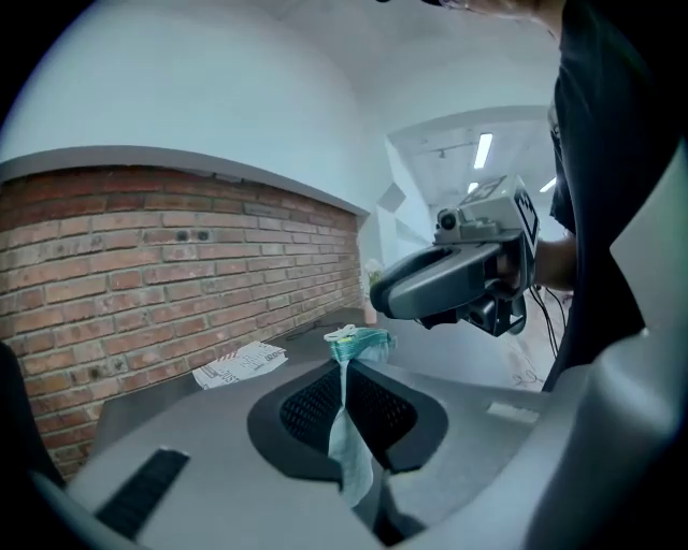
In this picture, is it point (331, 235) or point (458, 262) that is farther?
point (331, 235)

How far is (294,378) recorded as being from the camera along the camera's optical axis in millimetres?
76

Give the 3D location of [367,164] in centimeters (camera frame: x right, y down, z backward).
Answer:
(19.5, -89.3, -113.4)

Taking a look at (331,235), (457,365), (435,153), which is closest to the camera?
(457,365)

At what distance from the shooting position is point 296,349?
21.80 inches

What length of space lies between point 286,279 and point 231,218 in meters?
0.35

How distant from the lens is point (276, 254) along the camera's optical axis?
2.302 feet

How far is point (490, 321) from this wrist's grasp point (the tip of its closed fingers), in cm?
13.9

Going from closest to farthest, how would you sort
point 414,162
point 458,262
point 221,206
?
point 458,262 < point 221,206 < point 414,162

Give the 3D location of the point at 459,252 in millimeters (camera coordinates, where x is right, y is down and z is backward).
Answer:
(96, -20, -116)

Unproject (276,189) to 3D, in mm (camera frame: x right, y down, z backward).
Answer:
(-316, -422, -696)

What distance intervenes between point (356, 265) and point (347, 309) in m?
0.40

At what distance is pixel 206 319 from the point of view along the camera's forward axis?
17.79 inches

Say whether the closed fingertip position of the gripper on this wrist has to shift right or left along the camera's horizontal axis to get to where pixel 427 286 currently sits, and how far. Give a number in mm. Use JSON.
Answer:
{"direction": "right", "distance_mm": 48}

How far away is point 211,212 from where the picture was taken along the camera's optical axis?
1.543 ft

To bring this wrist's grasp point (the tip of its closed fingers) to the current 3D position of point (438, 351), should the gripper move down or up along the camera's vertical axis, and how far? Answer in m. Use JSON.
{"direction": "down", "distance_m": 0.177}

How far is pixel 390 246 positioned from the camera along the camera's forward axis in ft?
4.42

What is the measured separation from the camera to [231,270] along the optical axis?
21.15 inches

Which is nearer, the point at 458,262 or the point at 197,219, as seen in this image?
the point at 458,262

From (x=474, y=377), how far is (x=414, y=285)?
394mm

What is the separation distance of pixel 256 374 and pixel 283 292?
39.9cm

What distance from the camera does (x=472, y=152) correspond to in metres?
2.03

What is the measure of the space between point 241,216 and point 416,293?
69.7 centimetres

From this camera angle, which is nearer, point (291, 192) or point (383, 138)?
point (291, 192)

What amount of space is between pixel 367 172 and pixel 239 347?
138.5cm

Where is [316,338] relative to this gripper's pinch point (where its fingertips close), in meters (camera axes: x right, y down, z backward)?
(-0.113, 0.200, -0.522)

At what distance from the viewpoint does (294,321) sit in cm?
75.8
